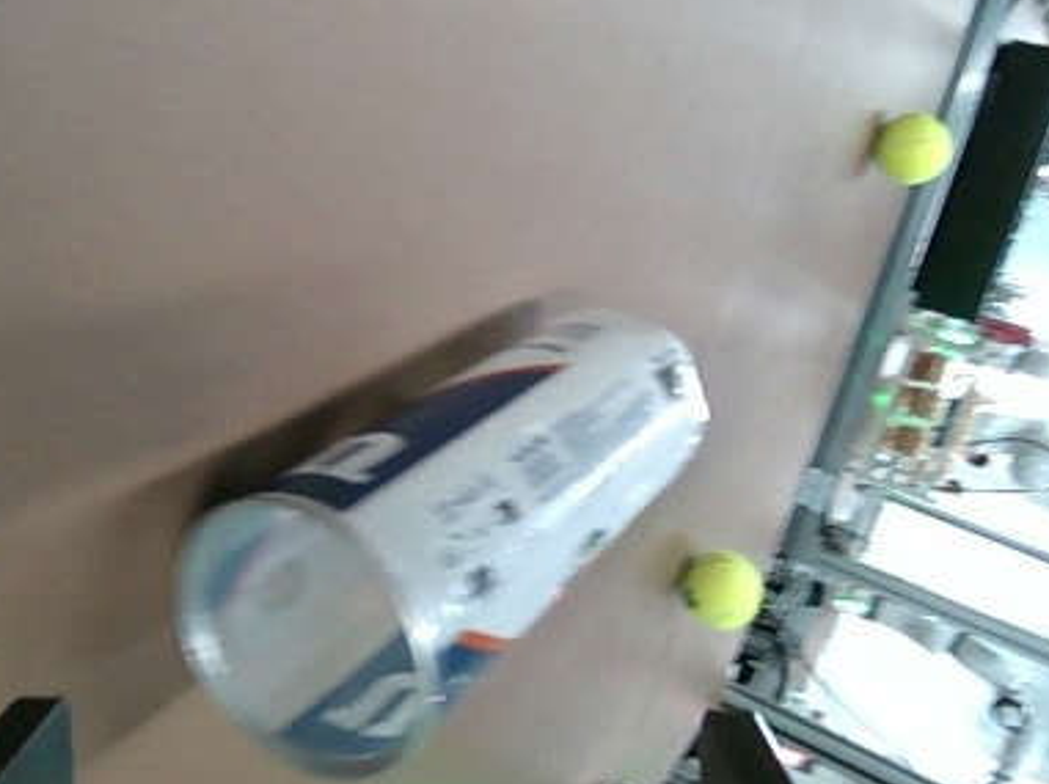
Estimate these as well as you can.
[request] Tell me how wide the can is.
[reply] 7.1 centimeters
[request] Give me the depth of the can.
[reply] 26.1 centimeters
